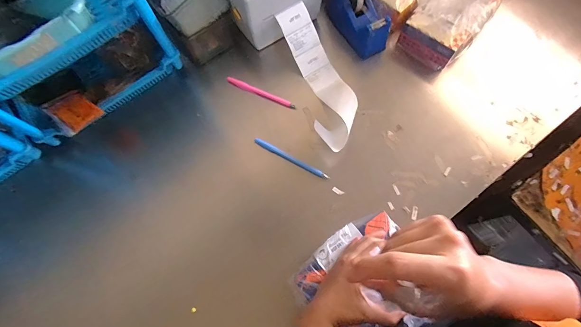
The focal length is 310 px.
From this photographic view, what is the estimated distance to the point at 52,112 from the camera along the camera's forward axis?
55.1 centimetres

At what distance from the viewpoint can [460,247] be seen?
21.4 centimetres

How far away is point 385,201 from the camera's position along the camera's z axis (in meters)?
0.545

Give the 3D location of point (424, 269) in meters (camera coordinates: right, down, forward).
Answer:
(0.090, 0.071, 0.204)

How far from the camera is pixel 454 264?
20.4cm

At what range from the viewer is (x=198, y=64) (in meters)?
0.689

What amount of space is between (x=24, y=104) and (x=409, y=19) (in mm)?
769

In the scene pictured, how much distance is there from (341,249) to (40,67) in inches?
21.21

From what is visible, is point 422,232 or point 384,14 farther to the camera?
point 384,14

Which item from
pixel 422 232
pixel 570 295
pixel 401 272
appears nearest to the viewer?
pixel 401 272

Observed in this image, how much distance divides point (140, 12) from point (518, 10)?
102.8 centimetres

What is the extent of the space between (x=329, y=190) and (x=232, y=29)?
1.266ft

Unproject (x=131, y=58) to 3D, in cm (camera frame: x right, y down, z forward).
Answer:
(-31.8, -20.9, 62.5)

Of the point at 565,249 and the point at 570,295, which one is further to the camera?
the point at 565,249

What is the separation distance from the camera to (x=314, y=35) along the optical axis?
62.1 centimetres

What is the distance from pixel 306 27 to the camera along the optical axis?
0.613 metres

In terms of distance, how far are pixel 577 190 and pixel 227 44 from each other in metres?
0.758

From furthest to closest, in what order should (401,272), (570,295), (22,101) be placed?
(22,101) → (570,295) → (401,272)

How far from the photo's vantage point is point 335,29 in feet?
2.274

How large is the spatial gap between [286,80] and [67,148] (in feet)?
1.645

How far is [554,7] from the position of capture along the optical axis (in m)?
0.837

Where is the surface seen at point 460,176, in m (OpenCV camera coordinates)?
(0.309, 0.023, 0.553)

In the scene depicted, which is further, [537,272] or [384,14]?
[384,14]
